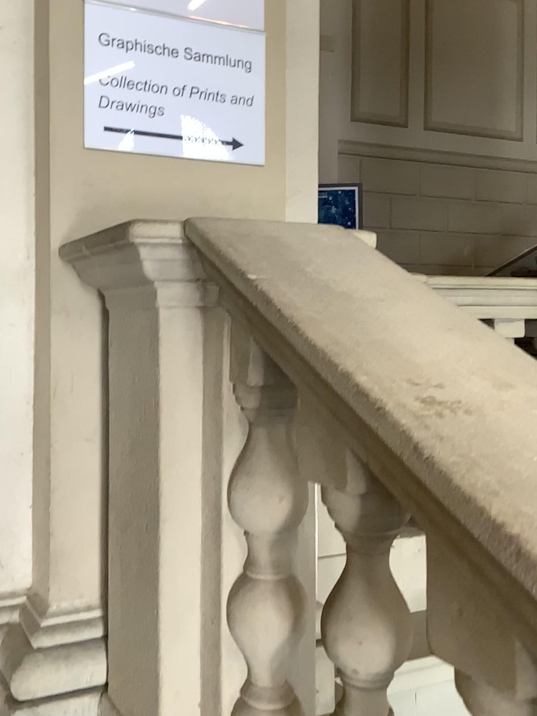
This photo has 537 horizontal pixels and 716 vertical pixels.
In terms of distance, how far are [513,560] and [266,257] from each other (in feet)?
1.94

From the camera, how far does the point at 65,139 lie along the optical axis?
164 cm

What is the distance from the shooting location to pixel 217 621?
52.6 inches

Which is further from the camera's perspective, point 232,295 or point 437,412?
point 232,295

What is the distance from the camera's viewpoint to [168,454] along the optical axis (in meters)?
1.39

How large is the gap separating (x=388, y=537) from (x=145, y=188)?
99 cm

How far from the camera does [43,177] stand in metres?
1.74

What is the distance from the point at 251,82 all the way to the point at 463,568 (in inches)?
53.3

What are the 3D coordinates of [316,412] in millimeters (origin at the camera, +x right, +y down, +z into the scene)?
(60, 69, 1036)

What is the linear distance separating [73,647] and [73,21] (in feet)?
4.13

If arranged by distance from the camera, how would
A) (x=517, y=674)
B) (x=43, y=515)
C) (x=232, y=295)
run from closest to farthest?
(x=517, y=674) → (x=232, y=295) → (x=43, y=515)

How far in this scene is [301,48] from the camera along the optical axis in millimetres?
2020

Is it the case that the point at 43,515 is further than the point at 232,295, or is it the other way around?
the point at 43,515

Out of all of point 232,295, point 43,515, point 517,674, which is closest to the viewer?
point 517,674

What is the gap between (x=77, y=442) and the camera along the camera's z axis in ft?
5.50

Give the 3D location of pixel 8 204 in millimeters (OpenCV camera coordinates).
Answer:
(-564, -334, 1735)

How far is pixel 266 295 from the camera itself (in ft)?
3.30

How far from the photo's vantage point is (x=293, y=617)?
1.51 meters

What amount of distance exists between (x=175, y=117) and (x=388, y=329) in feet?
3.23

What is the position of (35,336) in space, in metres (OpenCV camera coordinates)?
(-0.51, -0.05, 1.76)

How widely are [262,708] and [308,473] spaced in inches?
17.7

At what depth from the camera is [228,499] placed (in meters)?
1.29
